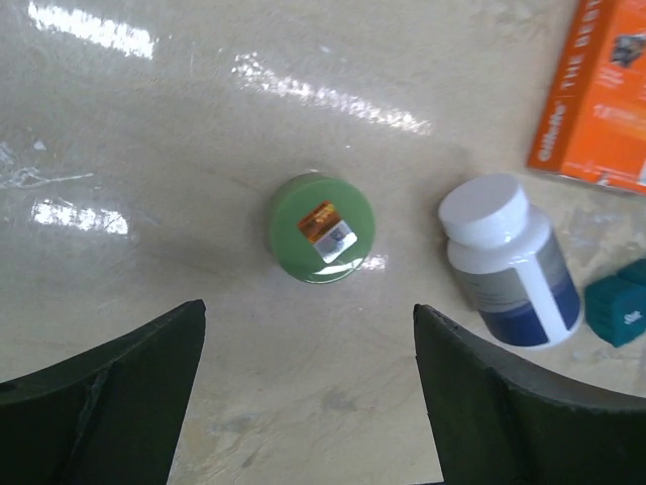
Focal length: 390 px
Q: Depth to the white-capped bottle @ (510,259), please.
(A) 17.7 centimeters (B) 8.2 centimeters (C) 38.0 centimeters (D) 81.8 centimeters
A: (A) 17.7 centimeters
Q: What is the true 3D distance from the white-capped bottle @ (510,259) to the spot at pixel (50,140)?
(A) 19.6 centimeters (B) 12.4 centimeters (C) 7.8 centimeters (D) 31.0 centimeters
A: (A) 19.6 centimeters
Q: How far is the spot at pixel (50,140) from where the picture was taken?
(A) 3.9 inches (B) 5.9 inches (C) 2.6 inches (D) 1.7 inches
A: (B) 5.9 inches
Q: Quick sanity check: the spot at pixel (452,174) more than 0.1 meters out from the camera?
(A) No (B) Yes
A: (B) Yes
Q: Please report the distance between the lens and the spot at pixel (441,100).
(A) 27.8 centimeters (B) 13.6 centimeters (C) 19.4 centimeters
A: (C) 19.4 centimeters
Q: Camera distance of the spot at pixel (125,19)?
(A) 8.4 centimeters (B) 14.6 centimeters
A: (B) 14.6 centimeters
